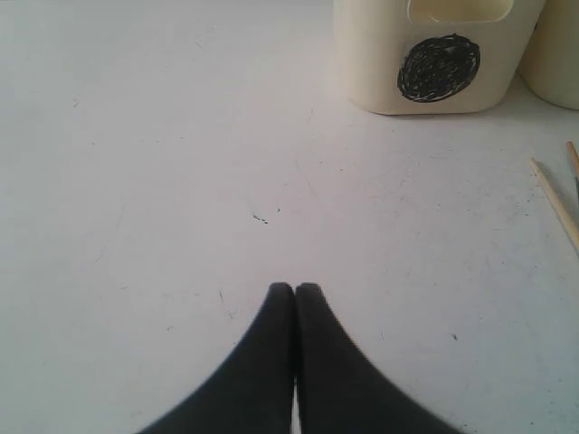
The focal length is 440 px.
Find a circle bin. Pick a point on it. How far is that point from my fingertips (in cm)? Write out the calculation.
Where the fingertips would meet: pixel (294, 315), depth: about 12.0 cm
Circle bin: pixel (439, 59), depth: about 37.3 cm
Forward = object depth - fingertip depth = 37.3 - 12.0 = 25.3 cm
Right of the fingertips: about 12.3 cm
Down from the fingertips: about -14.6 cm
Distance = sqrt(forward^2 + right^2 + down^2) = sqrt(25.3^2 + 12.3^2 + (-14.6)^2) = 31.7 cm
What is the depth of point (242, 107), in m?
0.43
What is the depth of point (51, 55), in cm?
52.4
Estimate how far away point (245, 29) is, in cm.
57.8
